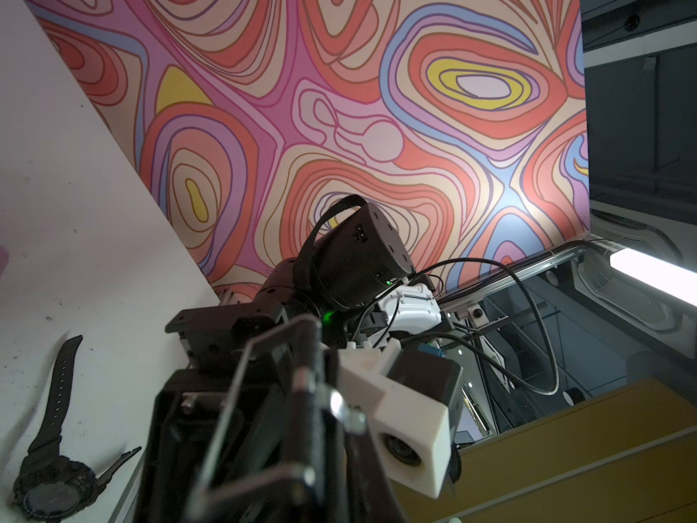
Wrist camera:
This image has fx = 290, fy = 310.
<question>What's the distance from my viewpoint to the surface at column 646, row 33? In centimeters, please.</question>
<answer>About 153 cm</answer>
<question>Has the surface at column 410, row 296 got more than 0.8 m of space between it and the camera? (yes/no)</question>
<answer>No</answer>
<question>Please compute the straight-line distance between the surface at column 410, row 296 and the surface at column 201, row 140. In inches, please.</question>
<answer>About 20 in</answer>
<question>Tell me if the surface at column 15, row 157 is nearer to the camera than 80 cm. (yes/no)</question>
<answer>Yes</answer>
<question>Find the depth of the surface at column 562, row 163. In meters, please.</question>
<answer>About 0.72 m</answer>
